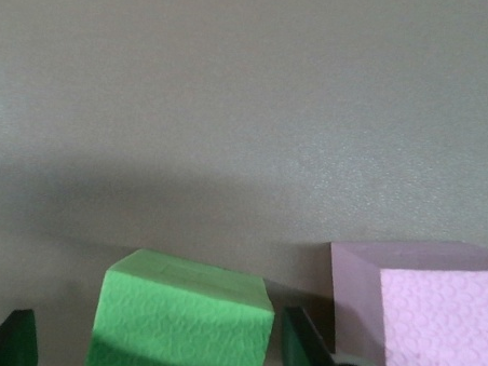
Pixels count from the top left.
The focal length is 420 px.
Operator: If someone accidentally deleted half the image and the pink block located at (428, 310) vanished, which half went, right or left?
Robot: right
Operator: For someone standing across from the camera and looking straight back at it, is the pink block located at (428, 310) to the right or left of the green block located at (183, 326)?
Robot: left
